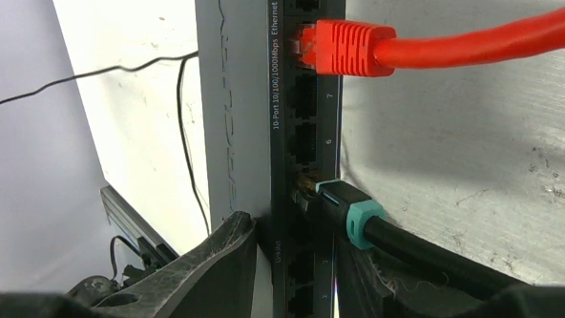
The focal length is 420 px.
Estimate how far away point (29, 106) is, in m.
0.714
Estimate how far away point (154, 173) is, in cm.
57.3
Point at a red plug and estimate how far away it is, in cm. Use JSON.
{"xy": [335, 45], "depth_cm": 9.9}
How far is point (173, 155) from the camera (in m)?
0.495
